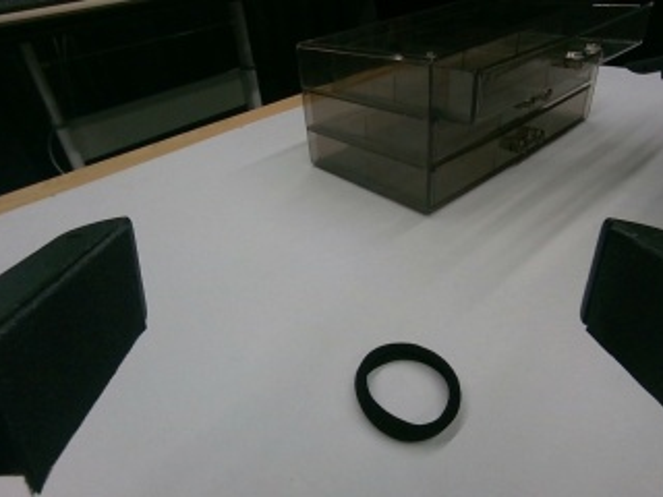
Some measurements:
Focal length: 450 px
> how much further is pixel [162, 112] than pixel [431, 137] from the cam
about 55.9 inches
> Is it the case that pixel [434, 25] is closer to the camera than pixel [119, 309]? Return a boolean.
false
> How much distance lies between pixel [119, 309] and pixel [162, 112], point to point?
about 71.4 inches
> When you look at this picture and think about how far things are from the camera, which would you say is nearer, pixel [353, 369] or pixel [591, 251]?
pixel [353, 369]
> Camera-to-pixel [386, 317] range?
about 9.5 inches
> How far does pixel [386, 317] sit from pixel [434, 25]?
about 12.1 inches
